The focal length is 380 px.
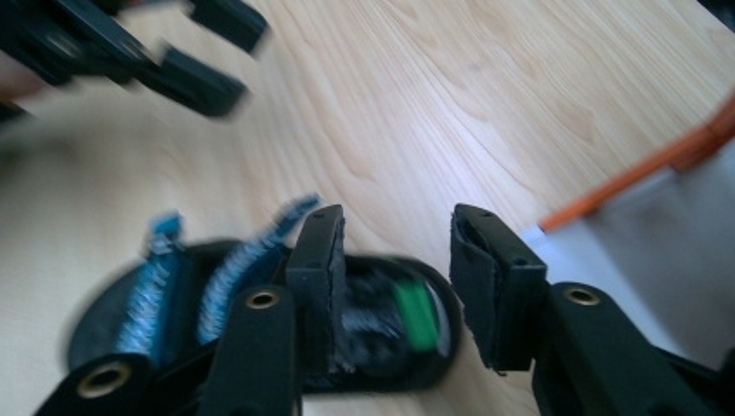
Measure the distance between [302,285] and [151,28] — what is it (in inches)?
13.03

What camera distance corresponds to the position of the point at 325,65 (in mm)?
296

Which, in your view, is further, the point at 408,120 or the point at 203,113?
the point at 408,120

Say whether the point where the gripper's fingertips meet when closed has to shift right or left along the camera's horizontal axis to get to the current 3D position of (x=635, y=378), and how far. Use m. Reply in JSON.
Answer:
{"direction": "right", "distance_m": 0.027}

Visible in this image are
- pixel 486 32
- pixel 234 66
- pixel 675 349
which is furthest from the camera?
pixel 486 32

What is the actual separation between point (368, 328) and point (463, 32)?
26.5 cm

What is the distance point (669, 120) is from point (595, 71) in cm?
6.5

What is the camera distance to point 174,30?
308 millimetres

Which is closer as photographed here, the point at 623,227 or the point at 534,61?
the point at 623,227

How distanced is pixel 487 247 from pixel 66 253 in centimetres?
25.6

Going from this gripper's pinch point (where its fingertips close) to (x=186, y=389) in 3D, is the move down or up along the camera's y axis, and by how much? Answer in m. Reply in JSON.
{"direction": "down", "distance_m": 0.023}

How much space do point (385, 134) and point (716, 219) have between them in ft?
0.72

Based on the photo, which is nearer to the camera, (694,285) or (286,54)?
(694,285)

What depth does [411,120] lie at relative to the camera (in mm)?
276

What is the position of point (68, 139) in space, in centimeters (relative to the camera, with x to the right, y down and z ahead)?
(-20.9, -4.8, 26.2)

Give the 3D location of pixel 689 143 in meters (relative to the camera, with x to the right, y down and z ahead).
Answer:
(0.152, -0.030, 0.176)

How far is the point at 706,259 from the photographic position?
0.743ft

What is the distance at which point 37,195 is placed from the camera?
0.24m

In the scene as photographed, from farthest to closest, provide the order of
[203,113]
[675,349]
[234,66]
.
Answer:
1. [234,66]
2. [675,349]
3. [203,113]

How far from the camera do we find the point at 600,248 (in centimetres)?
22.7

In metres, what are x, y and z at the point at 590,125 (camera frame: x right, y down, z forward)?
(0.165, -0.061, 0.278)

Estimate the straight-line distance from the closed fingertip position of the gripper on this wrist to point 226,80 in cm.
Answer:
11.0

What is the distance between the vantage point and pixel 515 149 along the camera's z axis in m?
0.27

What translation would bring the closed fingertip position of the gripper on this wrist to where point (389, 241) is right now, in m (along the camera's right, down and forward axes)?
(0.005, 0.015, 0.124)

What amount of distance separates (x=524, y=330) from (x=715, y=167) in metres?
0.28

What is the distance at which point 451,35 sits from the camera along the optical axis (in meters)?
0.31

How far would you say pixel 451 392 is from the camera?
7.92 inches
